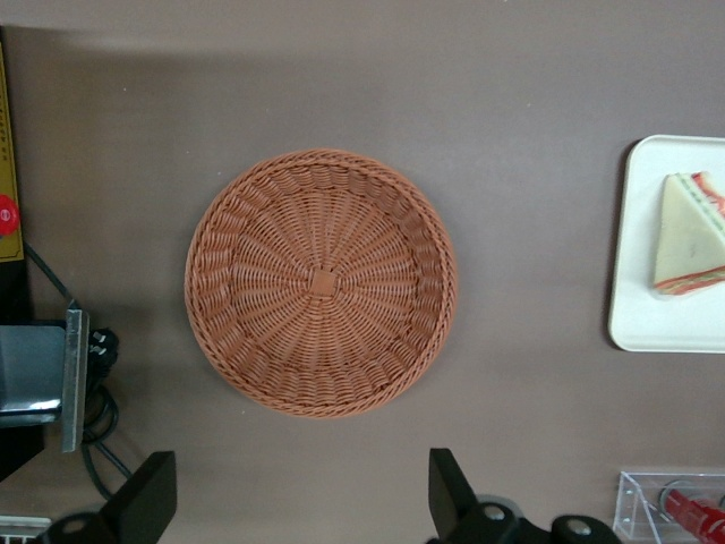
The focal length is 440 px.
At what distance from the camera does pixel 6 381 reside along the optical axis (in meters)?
0.443

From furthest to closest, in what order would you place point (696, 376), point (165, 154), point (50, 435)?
point (696, 376), point (50, 435), point (165, 154)

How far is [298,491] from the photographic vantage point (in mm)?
560

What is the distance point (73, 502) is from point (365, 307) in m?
0.444

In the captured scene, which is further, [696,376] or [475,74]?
[696,376]

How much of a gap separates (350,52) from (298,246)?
0.228m

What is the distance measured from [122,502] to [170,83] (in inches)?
19.60

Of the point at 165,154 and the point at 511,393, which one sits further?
the point at 511,393

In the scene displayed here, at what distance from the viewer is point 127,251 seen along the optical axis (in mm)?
510

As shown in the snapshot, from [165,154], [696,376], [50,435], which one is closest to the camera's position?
[165,154]

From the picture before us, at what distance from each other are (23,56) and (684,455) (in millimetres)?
939

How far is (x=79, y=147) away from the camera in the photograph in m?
0.494

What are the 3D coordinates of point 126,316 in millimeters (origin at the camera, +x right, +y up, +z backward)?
(-285, -46, -520)

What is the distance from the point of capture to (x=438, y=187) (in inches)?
20.55

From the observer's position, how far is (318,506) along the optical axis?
1.852 feet

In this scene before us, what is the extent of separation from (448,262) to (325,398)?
0.207 meters

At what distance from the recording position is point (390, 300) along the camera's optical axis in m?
0.521

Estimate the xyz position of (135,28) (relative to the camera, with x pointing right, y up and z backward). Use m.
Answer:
(-0.254, 0.275, -0.482)

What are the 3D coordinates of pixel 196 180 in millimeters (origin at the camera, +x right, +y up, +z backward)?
(-195, 112, -505)

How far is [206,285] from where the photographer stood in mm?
483

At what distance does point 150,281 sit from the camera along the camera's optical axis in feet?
1.692

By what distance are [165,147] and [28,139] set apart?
150 millimetres

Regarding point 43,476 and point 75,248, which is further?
point 43,476
